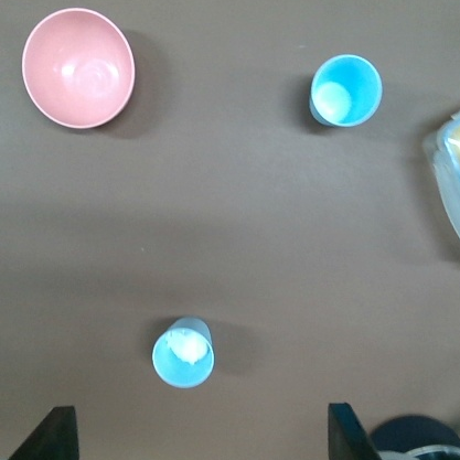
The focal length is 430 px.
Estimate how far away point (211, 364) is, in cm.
54.3
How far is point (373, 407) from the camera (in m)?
0.62
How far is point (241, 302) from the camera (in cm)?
59.9
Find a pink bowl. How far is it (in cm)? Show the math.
Location: (78, 60)
Edges: (22, 68), (134, 68)
Span in the image = 134 − 22 = 112 px
True span ≈ 13.3 cm
Depth = focal length × true span / span in the image = 430 × 13.3 / 112 = 51.1 cm
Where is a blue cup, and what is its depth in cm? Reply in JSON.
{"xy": [345, 89], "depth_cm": 53.6}
